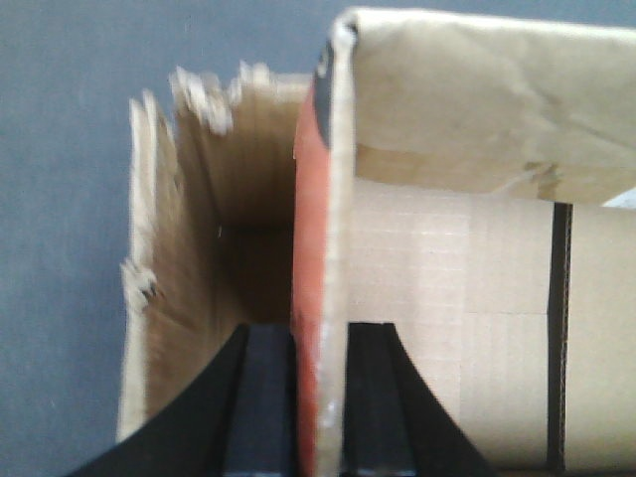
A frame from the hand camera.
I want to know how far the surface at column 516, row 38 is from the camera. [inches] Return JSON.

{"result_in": 4.3}

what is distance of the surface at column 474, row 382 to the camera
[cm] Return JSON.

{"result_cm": 27.2}

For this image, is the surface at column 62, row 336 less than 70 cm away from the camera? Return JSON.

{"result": true}

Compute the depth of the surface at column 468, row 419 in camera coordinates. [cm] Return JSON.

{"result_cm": 27.2}

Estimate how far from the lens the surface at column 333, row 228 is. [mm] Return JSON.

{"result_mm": 88}

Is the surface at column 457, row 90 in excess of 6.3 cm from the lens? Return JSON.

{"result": true}

